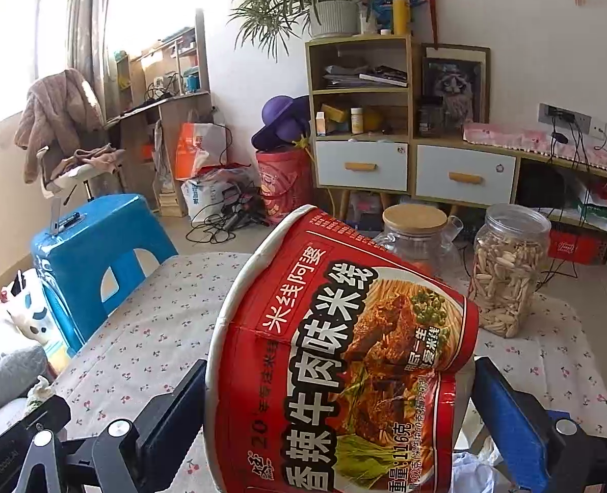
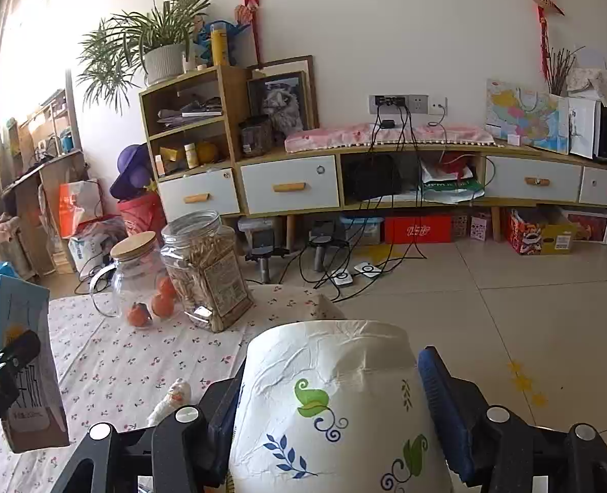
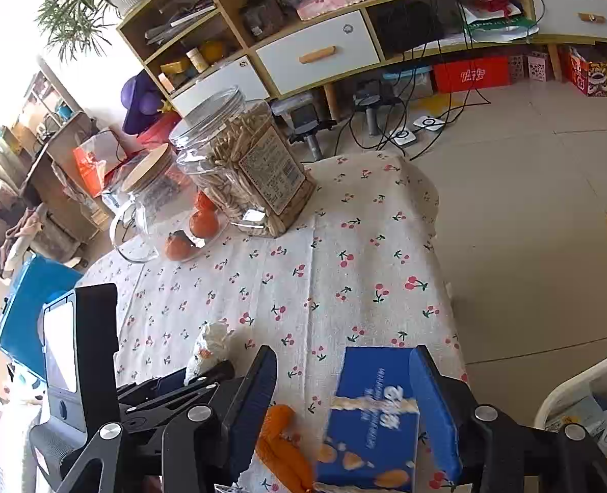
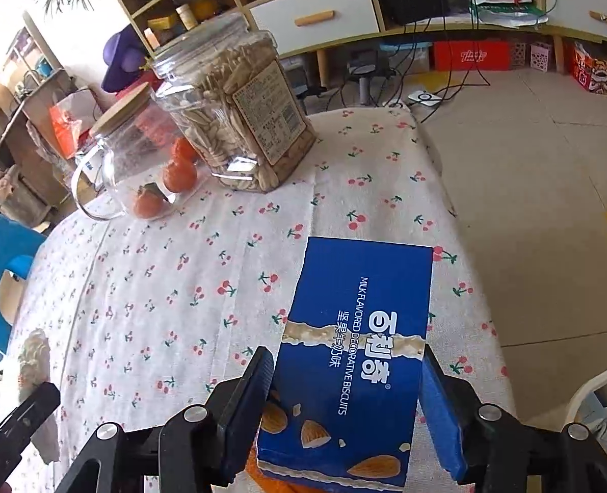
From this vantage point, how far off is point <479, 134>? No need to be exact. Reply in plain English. Around 67cm.
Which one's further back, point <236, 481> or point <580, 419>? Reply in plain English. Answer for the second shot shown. Point <580, 419> sits farther back.
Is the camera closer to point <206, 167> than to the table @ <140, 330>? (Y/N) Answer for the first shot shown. N
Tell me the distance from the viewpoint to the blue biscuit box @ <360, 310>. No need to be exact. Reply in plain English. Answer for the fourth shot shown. 12cm, roughly.
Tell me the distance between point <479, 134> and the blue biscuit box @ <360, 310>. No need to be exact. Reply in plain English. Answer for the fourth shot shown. Close to 75cm.
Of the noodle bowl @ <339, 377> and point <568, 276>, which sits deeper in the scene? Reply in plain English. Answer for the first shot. I think point <568, 276>.
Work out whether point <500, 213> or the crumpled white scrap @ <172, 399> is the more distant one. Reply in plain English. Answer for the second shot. Looks like point <500, 213>.
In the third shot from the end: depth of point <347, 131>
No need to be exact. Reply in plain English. Its depth is about 113cm.
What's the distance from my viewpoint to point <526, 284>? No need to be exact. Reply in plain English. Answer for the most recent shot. It's roughly 43cm from the lens.
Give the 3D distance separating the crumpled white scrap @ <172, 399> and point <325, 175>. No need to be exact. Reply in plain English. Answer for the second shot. Straight line: 97cm.
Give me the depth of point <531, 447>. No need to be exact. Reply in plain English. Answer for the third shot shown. About 5cm from the camera.
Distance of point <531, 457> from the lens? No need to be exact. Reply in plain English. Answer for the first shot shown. Point <531, 457> sits about 5cm away.
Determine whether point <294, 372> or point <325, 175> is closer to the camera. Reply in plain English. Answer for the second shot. Point <294, 372> is closer to the camera.
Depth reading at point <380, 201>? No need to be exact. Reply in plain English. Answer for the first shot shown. Looks like 125cm.
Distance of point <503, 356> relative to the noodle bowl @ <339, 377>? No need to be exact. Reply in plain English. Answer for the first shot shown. Around 33cm.
